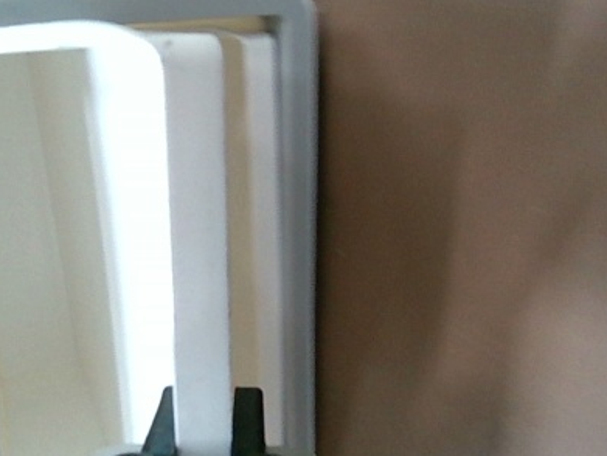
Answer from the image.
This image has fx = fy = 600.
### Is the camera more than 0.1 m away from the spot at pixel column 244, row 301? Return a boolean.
True

